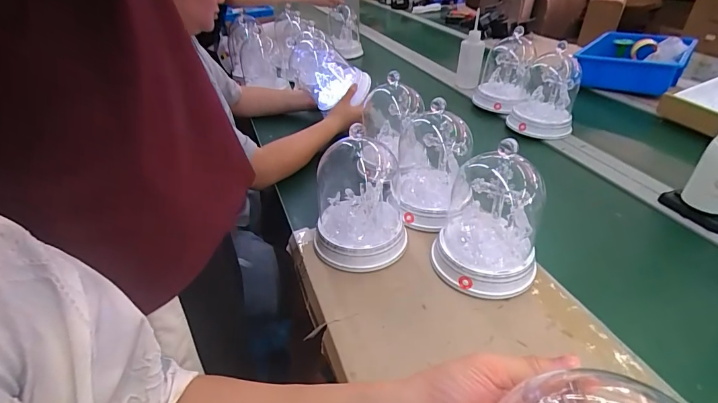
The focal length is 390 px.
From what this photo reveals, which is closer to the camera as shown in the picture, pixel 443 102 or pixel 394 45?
pixel 443 102

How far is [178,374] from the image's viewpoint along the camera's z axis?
34.5 cm

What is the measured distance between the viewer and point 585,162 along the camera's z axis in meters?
0.884

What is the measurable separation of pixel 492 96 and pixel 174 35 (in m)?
0.902

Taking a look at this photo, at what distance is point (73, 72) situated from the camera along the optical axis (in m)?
0.297

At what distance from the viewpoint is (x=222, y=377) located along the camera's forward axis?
1.177ft

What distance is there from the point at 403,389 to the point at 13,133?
34.7cm

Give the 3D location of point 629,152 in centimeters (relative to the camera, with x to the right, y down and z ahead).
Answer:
(77.5, -14.1, 111.5)

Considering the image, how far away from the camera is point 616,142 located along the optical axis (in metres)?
1.111

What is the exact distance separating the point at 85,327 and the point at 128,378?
0.065 m

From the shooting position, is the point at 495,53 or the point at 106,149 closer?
the point at 106,149

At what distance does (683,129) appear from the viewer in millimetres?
1026

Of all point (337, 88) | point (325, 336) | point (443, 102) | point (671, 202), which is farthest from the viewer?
point (337, 88)

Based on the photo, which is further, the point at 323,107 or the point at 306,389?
the point at 323,107

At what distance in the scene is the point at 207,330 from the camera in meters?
0.424

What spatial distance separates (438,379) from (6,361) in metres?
0.248

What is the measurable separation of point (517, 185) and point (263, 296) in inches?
24.78

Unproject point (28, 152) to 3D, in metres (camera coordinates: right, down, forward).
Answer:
(-0.257, -0.038, 0.303)

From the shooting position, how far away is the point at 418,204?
671mm

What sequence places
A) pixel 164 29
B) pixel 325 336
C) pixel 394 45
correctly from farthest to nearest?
pixel 394 45, pixel 325 336, pixel 164 29

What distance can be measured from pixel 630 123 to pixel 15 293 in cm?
129.8

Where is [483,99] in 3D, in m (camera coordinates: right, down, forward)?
(0.356, -0.290, 1.110)

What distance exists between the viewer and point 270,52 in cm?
117.6
